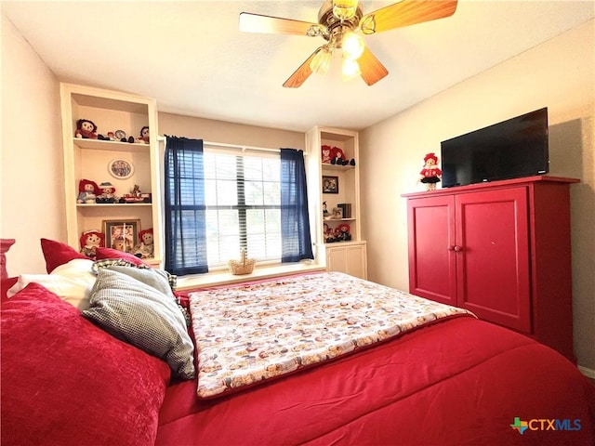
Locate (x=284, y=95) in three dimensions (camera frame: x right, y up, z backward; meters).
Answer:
(-0.14, 1.30, -2.49)

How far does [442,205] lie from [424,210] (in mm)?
193

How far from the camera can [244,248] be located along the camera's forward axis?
10.6 ft

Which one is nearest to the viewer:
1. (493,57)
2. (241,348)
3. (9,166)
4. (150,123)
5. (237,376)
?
(237,376)

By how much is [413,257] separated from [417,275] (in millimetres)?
174

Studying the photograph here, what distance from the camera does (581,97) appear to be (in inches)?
67.6

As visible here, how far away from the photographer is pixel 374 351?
3.30 feet

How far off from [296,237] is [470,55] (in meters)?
2.58

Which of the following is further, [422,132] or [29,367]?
[422,132]

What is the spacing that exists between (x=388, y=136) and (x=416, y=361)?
291 centimetres

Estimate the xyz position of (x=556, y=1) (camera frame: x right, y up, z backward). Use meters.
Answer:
(1.58, 1.35, -1.50)

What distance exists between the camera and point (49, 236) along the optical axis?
1890 mm

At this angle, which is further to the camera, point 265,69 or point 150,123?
point 150,123

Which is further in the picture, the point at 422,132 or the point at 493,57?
the point at 422,132

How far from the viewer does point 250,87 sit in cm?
234

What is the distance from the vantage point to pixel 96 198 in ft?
7.75

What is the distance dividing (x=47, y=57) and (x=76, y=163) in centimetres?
90

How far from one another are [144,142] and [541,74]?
352 centimetres

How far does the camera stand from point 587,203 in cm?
172

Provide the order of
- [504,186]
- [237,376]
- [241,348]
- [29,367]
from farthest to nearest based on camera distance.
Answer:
[504,186] > [241,348] > [237,376] > [29,367]

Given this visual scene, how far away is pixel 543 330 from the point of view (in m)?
1.61

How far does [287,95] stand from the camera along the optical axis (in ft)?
8.18

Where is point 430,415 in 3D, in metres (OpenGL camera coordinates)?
(0.38, -0.55, -0.70)
